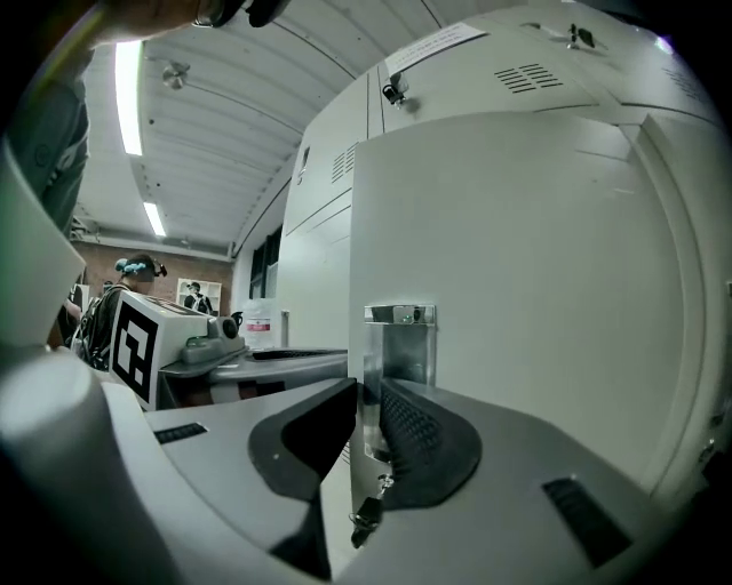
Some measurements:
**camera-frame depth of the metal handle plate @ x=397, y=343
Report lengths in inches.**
4.2 inches

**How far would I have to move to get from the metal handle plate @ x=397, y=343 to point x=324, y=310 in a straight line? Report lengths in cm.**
16.0 centimeters

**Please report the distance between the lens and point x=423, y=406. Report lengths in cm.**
6.7 centimeters

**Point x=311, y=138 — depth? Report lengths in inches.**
14.6 inches

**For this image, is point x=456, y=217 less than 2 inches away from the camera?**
No

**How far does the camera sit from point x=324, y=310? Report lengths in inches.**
9.6 inches

